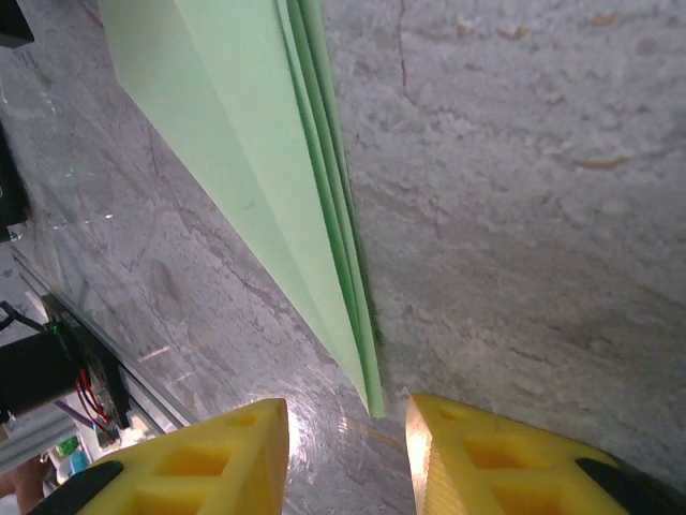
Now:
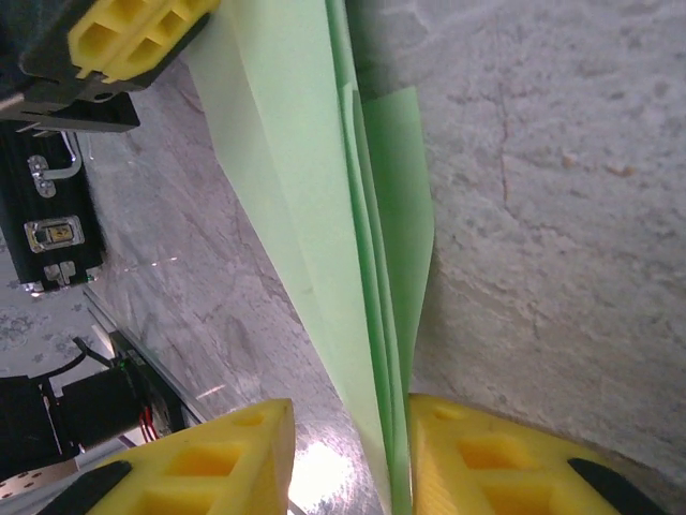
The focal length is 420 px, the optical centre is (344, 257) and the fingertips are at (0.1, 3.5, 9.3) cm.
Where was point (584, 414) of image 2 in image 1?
[483, 313]
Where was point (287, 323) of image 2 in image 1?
[208, 259]
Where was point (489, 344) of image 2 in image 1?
[394, 251]
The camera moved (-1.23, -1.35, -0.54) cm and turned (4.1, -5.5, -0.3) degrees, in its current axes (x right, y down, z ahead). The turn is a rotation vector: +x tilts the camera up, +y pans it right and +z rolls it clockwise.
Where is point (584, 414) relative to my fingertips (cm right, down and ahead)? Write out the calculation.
Same point in image 1: (483, 313)
Lens distortion: small
Corrected for the turn = (483, 313) rotated by (-4.1, 5.5, 0.3) degrees = (531, 348)
Disparity in y = 348 − 414 = -66 px
Pixels from centre = 348 − 257 = 91 px
Depth = (focal length × move down − pixels from centre × move ahead) / disparity = (420 × (-1.35) − 91 × (-0.54)) / (-66) = (-567 − (-49.14)) / (-66) = -517.86 / (-66) = 7.8 cm
Right of the camera = (x − centre x) × depth / focal length = (584 − 344) × 7.8 / 420 = 4.5 cm
Down from the camera = (y − centre y) × depth / focal length = (414 − 257) × 7.8 / 420 = 2.9 cm
From the fingertips = (right, down, depth) − fingertips = (4.5, 2.9, 7.8) − (0.1, 3.5, 9.3) = (4.4, -0.6, -1.5) cm
Between the fingers? maybe
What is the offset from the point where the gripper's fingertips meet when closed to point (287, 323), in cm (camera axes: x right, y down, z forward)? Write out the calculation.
Same point in image 1: (208, 259)
Lens distortion: small
Corrected for the turn = (208, 259) rotated by (-4.1, 5.5, 0.3) degrees = (251, 288)
Disparity in x = 251 − 287 = -36 px
Pixels from centre = 251 − 344 = -93 px
Depth = (focal length × move right − pixels from centre × move ahead) / disparity = (420 × (-1.23) − (-93) × (-0.54)) / (-36) = (-516.6 − 50.22) / (-36) = -566.82 / (-36) = 15.7 cm
Right of the camera = (x − centre x) × depth / focal length = (287 − 344) × 15.7 / 420 = -2.1 cm
Down from the camera = (y − centre y) × depth / focal length = (323 − 257) × 15.7 / 420 = 2.5 cm
From the fingertips = (right, down, depth) − fingertips = (-2.1, 2.5, 15.7) − (0.1, 3.5, 9.3) = (-2.2, -1.0, 6.4) cm
Between the fingers? no
